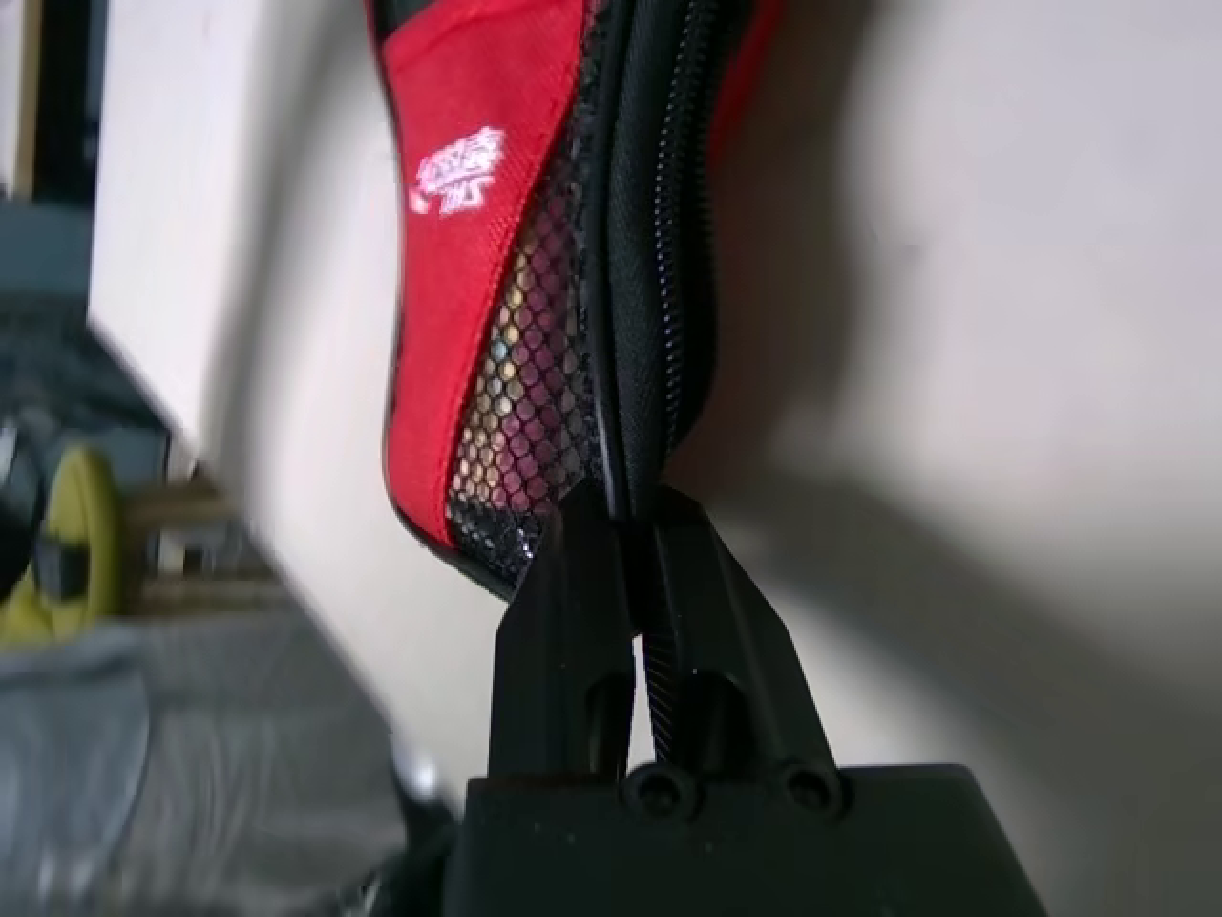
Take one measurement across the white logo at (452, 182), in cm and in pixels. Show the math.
True size: about 1.7 cm
Opposite edges: (440, 213), (472, 134)
Size in the image = sqrt((472 - 440)^2 + (213 - 134)^2) = 85 px
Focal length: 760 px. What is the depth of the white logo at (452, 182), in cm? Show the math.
Distance from the camera = focal length * true size / size in the image = 760 * 1.7 / 85 = 15.2 cm
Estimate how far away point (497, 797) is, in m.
0.065
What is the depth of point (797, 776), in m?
0.067
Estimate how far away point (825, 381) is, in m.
0.153
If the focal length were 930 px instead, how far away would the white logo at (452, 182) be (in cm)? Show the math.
Distance from the camera = focal length * true size / size in the image = 930 * 1.7 / 85 = 18.6 cm
